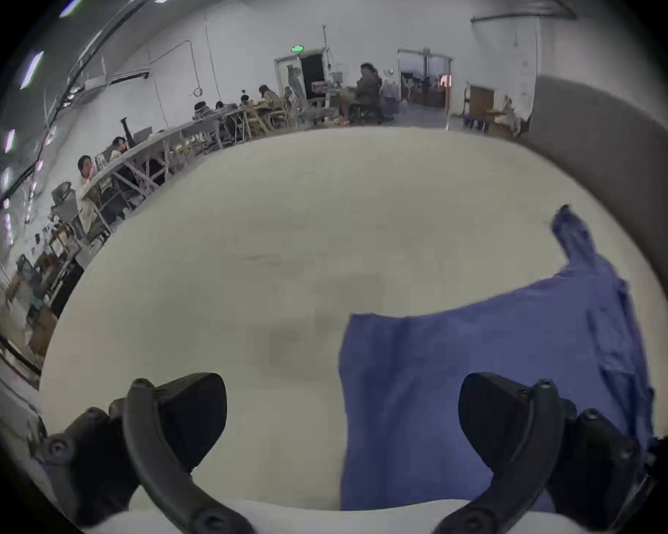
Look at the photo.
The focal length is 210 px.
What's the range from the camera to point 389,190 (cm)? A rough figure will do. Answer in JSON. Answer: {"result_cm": 37}
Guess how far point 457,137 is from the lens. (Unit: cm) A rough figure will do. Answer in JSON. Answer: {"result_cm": 71}
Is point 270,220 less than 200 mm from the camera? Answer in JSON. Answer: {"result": false}
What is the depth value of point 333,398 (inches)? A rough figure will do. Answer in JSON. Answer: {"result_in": 6}
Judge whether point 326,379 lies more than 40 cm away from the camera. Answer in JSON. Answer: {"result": false}
